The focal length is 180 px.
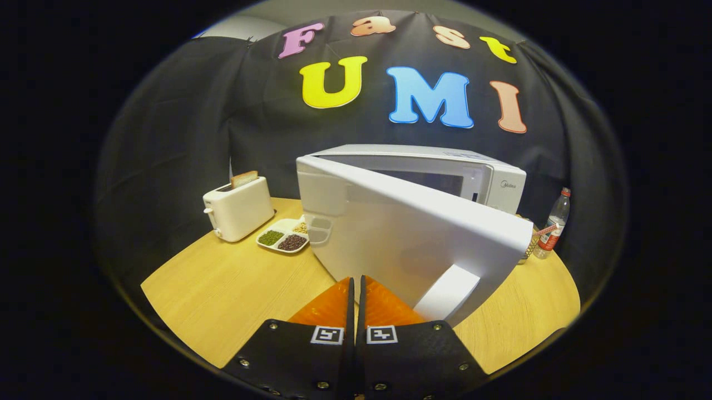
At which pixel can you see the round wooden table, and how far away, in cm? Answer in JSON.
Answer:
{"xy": [222, 289], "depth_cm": 26.5}

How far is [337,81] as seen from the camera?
58.8cm

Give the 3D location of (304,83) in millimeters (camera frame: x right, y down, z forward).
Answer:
(-257, -642, 609)

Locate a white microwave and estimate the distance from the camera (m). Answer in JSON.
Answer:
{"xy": [478, 178], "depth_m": 0.247}

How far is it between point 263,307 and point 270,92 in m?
0.964

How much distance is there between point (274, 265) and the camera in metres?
0.358

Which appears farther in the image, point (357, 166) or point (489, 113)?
point (489, 113)

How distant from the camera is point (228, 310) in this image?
214 millimetres

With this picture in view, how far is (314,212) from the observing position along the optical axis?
28.2 cm

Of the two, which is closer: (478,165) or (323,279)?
(478,165)

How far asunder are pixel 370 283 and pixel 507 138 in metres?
0.813

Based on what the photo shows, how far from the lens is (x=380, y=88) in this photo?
0.570m

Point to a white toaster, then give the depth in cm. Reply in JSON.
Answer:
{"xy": [238, 208], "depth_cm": 42.0}

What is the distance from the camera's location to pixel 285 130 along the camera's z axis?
704 mm

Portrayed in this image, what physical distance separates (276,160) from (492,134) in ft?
3.136

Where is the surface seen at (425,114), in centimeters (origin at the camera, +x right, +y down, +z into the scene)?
(24.4, -40.6, 58.2)

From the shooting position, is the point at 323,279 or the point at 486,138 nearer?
the point at 323,279

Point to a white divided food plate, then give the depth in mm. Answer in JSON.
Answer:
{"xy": [283, 236], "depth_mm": 456}

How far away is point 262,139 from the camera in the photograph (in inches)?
28.55

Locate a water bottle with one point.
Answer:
(551, 241)

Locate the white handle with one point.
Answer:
(448, 291)

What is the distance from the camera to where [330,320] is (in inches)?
3.20

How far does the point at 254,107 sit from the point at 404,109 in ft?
2.328
